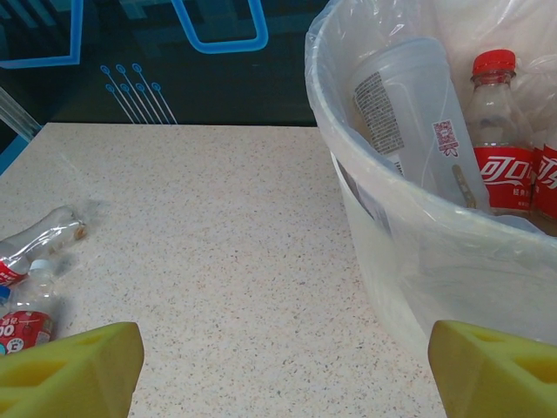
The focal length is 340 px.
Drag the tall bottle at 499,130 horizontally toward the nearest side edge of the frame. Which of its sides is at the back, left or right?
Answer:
Left
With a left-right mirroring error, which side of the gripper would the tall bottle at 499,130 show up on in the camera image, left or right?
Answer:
Left
